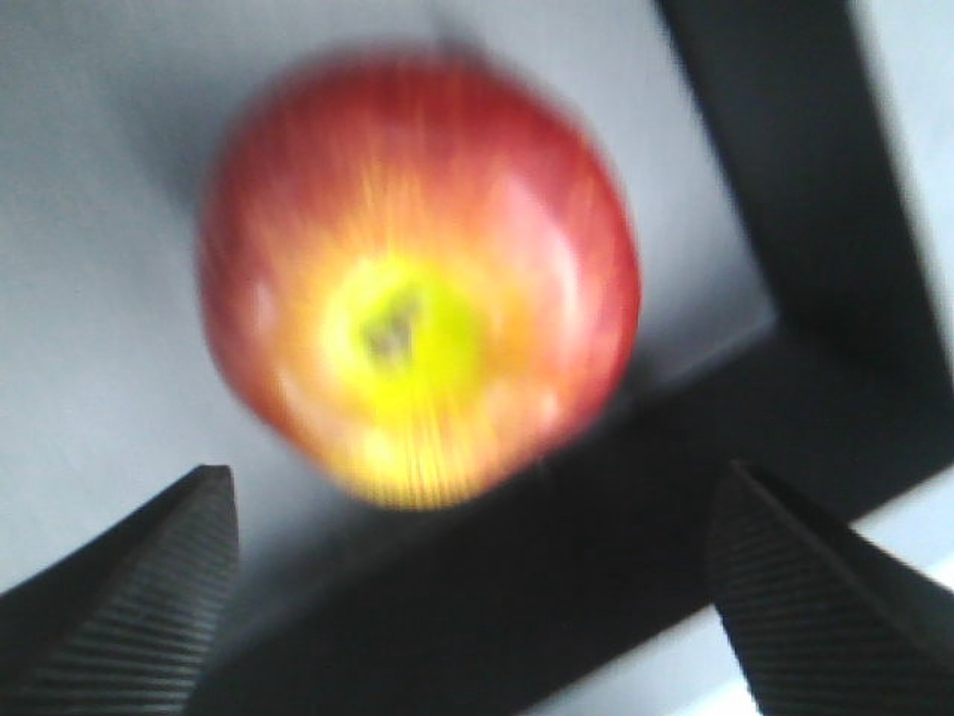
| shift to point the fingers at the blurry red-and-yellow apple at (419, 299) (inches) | left by 0.3 / up by 1.4 |
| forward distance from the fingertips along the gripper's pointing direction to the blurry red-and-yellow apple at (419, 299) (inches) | 0.4 |
